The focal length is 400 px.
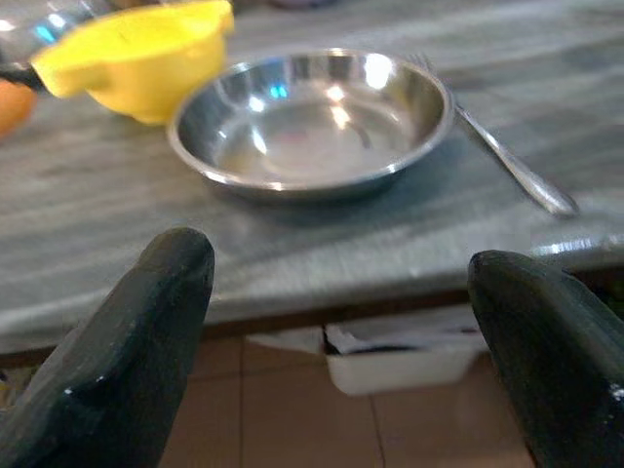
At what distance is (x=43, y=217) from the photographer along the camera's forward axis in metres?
0.220

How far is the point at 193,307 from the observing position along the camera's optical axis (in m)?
0.084

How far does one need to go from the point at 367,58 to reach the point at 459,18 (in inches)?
7.34

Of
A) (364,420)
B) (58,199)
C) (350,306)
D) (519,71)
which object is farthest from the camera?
(364,420)

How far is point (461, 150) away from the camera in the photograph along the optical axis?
0.229 meters

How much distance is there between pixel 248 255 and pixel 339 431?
74.9 cm

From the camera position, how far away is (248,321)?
6.99 inches

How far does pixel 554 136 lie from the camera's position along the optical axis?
232 mm

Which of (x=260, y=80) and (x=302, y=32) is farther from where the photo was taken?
(x=302, y=32)

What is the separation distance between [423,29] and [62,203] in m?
0.337

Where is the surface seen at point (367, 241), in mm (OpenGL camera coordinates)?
(24, -4, -188)

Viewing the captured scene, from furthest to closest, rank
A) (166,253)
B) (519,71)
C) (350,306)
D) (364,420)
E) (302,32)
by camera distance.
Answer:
(364,420) → (302,32) → (519,71) → (350,306) → (166,253)

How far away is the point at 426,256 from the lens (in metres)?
0.179

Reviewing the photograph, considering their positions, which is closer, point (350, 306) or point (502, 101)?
point (350, 306)

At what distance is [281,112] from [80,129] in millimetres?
152

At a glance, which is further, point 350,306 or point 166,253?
point 350,306

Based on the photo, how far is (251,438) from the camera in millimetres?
812

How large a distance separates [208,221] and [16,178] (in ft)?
0.477

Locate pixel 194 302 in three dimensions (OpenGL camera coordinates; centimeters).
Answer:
(-2.6, -1.5, -8.5)

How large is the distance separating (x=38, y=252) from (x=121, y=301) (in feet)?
0.568

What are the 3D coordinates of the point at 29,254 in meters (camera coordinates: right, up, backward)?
(-0.146, -0.012, -0.200)

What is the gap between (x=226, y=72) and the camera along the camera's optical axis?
0.256 m

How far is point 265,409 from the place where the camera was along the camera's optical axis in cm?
84.8
